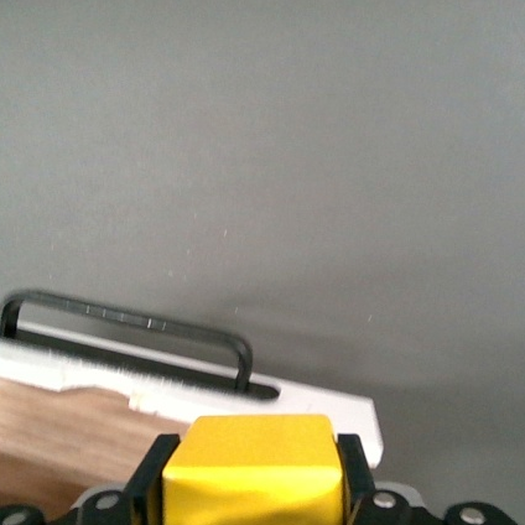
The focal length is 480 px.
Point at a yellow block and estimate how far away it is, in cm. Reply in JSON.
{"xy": [253, 483], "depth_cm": 12.3}
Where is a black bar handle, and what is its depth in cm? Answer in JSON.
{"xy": [48, 300], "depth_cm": 29.7}
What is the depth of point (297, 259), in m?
0.433
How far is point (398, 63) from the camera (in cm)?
40.4
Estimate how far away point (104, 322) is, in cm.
45.7
